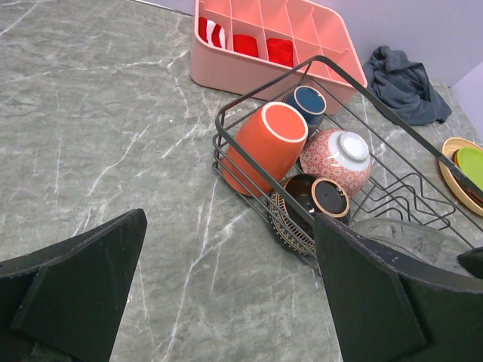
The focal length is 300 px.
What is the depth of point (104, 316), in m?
0.106
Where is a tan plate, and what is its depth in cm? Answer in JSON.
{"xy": [453, 143], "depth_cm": 63.9}
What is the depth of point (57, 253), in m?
0.088
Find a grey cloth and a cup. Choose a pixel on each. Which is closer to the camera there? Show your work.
Grey cloth: pixel (398, 81), depth ≈ 65.1 cm
Cup: pixel (304, 98), depth ≈ 39.5 cm
Depths: 39.5 < 65.1
Answer: cup
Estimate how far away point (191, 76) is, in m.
0.483
